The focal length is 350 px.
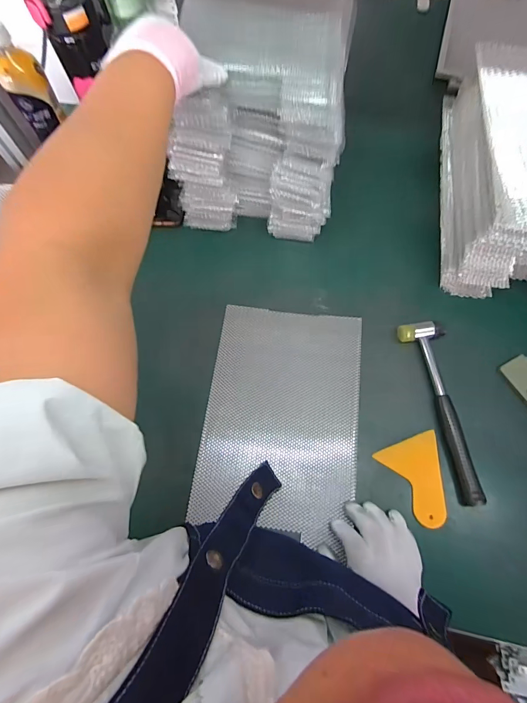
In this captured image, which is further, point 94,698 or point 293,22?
point 293,22

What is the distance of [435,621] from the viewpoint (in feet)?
0.95

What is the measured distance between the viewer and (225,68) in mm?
396

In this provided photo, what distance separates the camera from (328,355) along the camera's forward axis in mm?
506

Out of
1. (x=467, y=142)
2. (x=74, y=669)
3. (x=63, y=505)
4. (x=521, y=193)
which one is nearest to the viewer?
(x=74, y=669)

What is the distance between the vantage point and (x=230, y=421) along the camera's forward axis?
0.47 m

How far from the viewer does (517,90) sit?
0.47 m

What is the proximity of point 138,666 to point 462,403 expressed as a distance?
446mm

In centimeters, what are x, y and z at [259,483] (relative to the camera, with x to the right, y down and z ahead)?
(-0.4, 11.9, 32.1)

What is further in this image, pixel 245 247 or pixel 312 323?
pixel 245 247

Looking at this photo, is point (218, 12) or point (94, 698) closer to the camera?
point (94, 698)

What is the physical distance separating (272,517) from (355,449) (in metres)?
0.13

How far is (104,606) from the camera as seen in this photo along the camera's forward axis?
143 mm

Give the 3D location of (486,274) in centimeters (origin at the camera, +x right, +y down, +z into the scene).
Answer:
(30.2, -10.4, 48.0)

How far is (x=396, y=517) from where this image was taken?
1.345ft

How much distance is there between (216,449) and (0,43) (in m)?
0.61

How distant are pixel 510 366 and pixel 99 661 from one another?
20.84 inches

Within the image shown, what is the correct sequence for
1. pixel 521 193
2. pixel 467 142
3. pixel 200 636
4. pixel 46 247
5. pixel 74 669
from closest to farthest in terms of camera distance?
pixel 74 669 < pixel 200 636 < pixel 46 247 < pixel 521 193 < pixel 467 142

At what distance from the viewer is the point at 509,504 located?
16.93 inches

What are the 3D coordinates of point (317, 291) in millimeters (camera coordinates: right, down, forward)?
(87, -95, 566)

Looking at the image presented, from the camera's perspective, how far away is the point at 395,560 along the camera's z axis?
375 millimetres

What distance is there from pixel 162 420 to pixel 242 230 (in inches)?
12.91

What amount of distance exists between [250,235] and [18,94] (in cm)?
37.9
